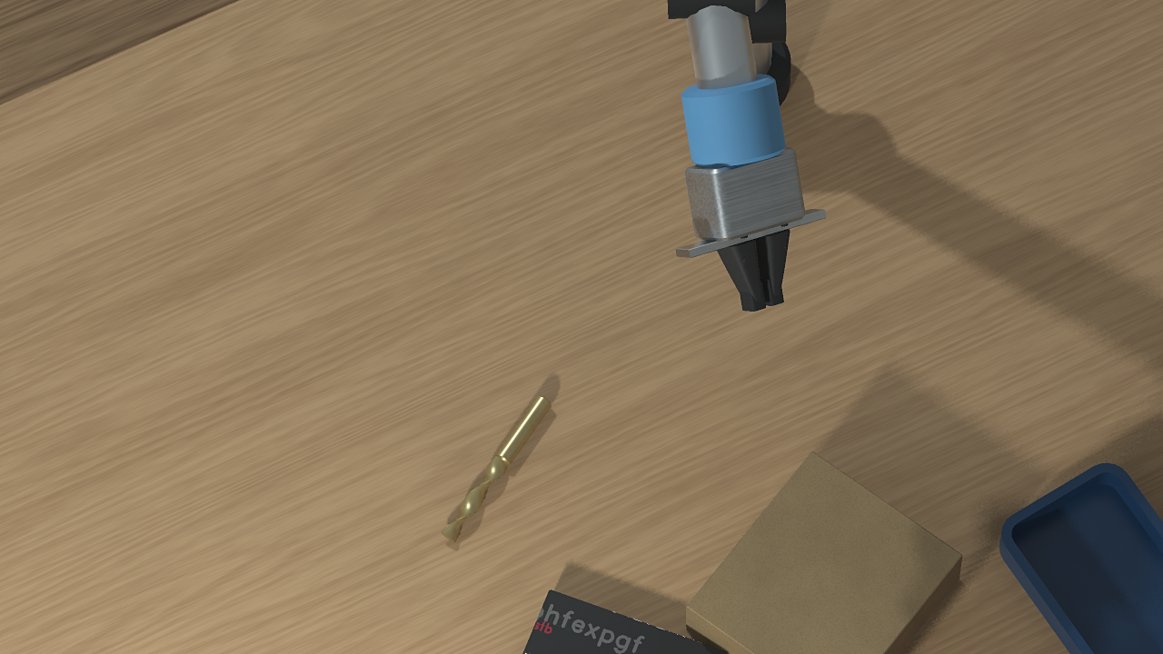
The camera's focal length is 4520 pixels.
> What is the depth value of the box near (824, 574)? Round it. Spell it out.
three hundred nine centimetres
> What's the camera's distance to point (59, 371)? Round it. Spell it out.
three hundred twenty-two centimetres
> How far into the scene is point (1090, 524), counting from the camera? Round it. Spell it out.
three hundred fifteen centimetres
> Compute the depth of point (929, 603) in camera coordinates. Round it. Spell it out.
three hundred ten centimetres
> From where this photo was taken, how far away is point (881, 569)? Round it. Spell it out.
three hundred nine centimetres
